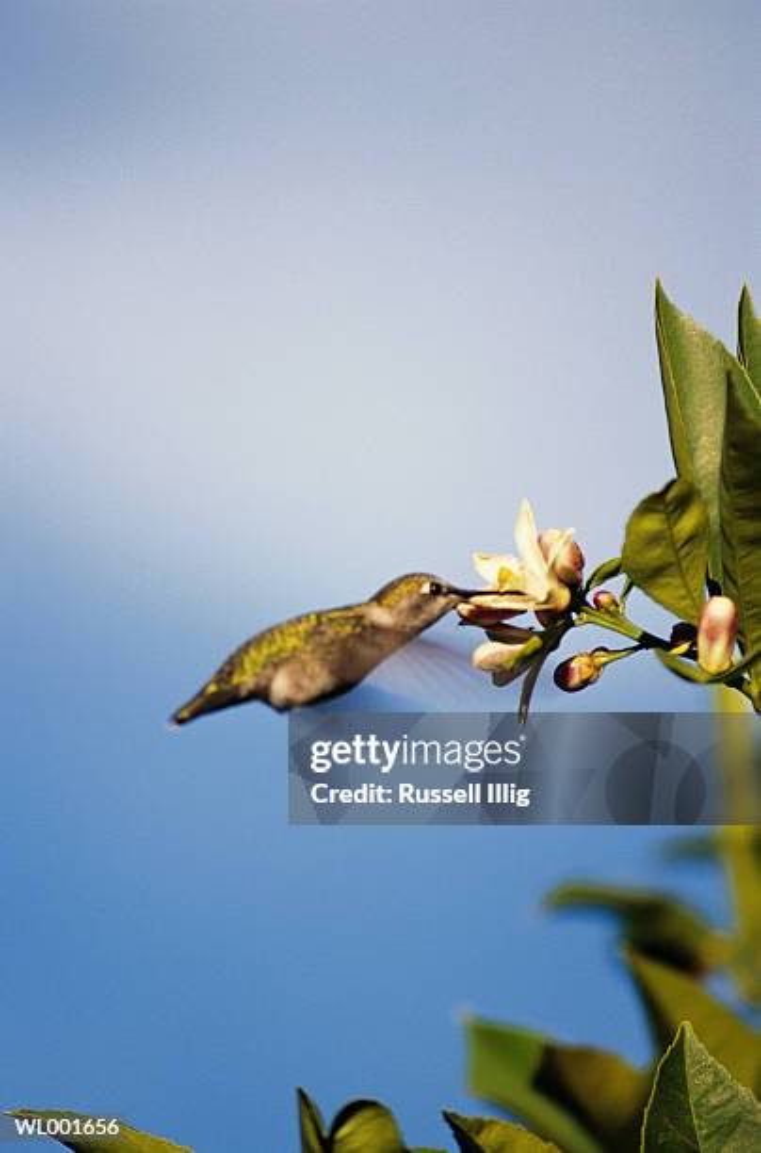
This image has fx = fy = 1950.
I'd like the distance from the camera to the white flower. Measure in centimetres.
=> About 50.1 cm.
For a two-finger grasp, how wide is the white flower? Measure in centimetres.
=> About 3.0 cm.
